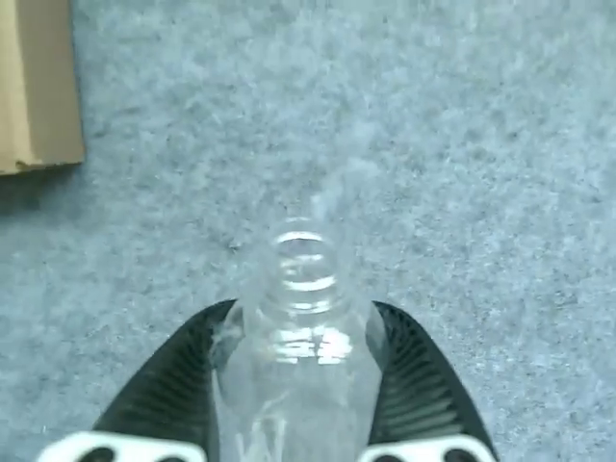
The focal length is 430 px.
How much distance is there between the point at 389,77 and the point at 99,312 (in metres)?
0.15

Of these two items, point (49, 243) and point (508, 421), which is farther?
point (508, 421)

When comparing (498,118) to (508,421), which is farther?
(508,421)

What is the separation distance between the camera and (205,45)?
0.542 feet

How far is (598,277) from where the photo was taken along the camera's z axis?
0.20 meters

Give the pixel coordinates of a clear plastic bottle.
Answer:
[303, 357]

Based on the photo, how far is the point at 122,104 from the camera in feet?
0.55

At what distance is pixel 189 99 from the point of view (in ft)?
0.55

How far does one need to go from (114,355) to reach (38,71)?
0.11m

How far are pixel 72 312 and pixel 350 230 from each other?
0.12 meters

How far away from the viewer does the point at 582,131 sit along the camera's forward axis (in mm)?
186

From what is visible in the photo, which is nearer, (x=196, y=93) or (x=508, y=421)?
(x=196, y=93)

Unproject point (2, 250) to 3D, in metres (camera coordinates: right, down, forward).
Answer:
(-0.126, 0.008, 0.172)

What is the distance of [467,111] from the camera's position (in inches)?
7.07

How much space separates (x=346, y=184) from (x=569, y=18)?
11.3cm

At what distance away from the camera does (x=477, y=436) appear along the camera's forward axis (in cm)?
7.9

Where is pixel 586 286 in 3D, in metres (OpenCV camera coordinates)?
(0.123, 0.025, 0.200)

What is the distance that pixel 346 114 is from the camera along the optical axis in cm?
17.5
